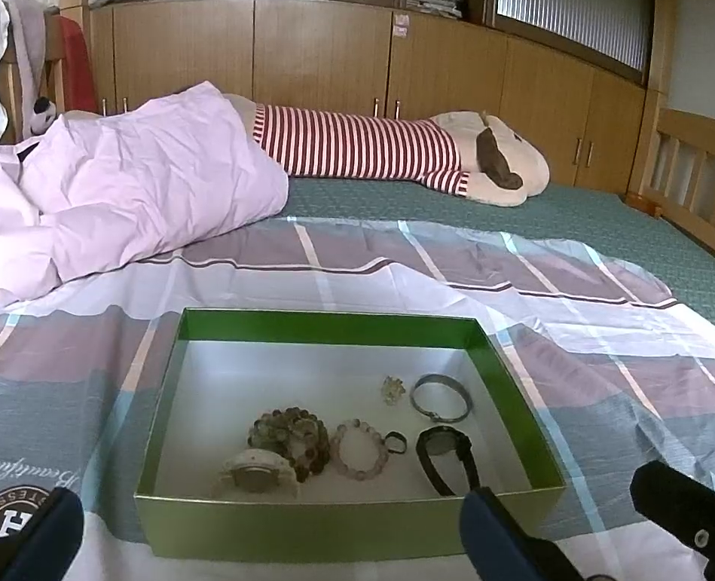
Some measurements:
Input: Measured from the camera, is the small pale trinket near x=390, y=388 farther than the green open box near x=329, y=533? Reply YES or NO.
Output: YES
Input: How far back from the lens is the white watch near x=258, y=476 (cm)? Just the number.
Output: 29.6
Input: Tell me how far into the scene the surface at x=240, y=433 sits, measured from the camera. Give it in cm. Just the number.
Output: 35.9
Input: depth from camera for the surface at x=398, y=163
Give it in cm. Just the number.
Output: 111.4
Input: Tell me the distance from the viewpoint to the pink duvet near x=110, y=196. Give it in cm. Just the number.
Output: 57.4
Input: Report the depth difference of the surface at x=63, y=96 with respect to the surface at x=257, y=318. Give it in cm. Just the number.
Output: 49.7
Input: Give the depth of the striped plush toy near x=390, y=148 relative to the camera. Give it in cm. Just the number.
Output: 110.9
